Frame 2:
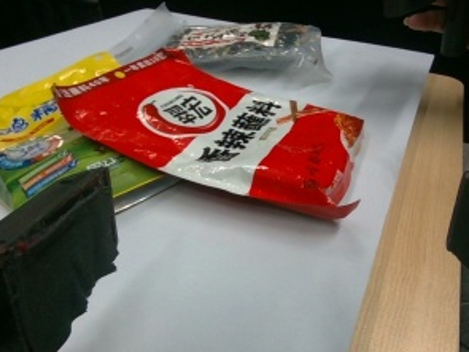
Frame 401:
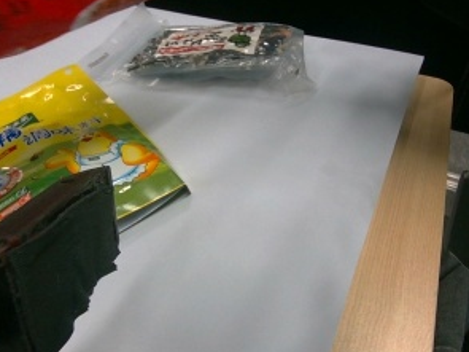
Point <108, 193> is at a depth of 81 mm.
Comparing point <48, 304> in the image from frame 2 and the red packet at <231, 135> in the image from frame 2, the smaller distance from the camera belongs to point <48, 304> in the image from frame 2.
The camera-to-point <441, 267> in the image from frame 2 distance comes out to 211 mm.
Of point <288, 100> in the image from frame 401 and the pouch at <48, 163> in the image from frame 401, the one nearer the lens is the pouch at <48, 163> in the image from frame 401.
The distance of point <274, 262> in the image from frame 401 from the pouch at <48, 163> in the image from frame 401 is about 167 mm.
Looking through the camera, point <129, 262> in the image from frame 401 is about 210 mm away.
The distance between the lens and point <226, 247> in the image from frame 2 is 201 mm.
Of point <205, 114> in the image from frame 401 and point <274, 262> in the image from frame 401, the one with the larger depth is point <205, 114> in the image from frame 401.
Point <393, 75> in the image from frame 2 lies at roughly 397 mm from the camera.
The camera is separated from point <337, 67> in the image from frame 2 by 416 mm.
